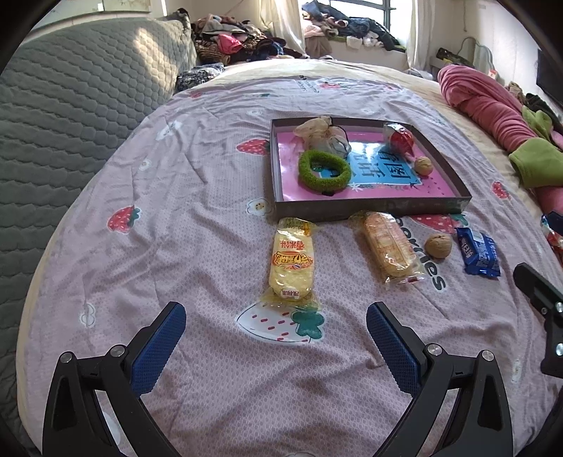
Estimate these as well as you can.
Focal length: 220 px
(1) distance camera the orange snack pack at (386, 242)
Roughly is fine.
Solution: approx. 8in
(2) Looking at this photo, what's the depth of the cloth pouch at (326, 135)? Roughly is fine.
Solution: approx. 12in
(3) Between pixel (108, 307) and the red wrapped ball at (400, 140), which is nearer the lens?
Solution: pixel (108, 307)
(4) How far would I have to move to get from the cloth pouch at (326, 135) to the shallow dark tray at (369, 207) in a straight line? Roughly is fine.
Solution: approx. 6in
(5) what is distance of the shallow dark tray at (369, 207) to the camera
Roughly is fine.
Solution: approx. 9in
